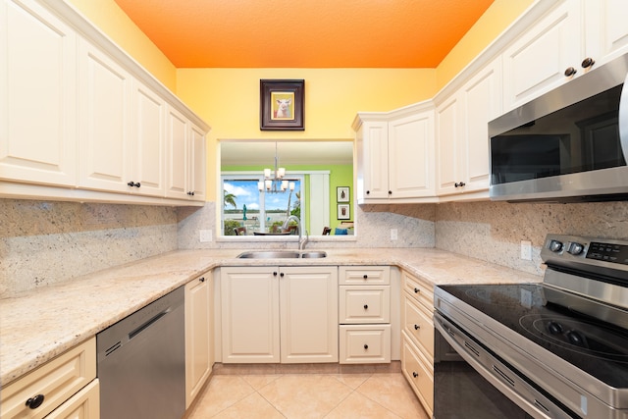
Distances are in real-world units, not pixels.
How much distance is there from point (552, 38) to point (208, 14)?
2.04 meters

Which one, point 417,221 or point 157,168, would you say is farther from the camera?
point 417,221

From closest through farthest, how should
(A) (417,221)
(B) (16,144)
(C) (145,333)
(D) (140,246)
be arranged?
1. (B) (16,144)
2. (C) (145,333)
3. (D) (140,246)
4. (A) (417,221)

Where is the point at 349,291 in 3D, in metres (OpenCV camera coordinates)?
(0.27, 0.63, 2.09)

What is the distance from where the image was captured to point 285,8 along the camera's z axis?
6.24 ft

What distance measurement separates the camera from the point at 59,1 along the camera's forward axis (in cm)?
105

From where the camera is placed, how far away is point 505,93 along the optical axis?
4.50 feet

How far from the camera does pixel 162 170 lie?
1.86 m

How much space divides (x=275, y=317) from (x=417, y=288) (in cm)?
106

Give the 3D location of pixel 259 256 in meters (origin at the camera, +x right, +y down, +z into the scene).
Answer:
(-0.51, 0.44, 2.58)

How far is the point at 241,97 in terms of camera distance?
2.68 metres

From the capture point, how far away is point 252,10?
1920 mm

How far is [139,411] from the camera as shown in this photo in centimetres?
115

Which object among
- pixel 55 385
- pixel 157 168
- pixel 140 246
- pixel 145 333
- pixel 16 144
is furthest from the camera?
pixel 140 246

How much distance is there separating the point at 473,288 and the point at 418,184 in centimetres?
108

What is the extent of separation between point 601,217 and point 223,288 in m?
2.20

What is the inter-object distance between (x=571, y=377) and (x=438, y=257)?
152 centimetres

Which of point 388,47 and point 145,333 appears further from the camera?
point 388,47

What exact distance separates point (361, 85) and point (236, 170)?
4.28 m

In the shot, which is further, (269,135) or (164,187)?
(269,135)

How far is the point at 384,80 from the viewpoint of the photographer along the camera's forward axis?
2.70 metres

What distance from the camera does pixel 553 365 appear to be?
27.8 inches

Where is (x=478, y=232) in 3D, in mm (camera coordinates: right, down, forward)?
(1225, 168, 2039)
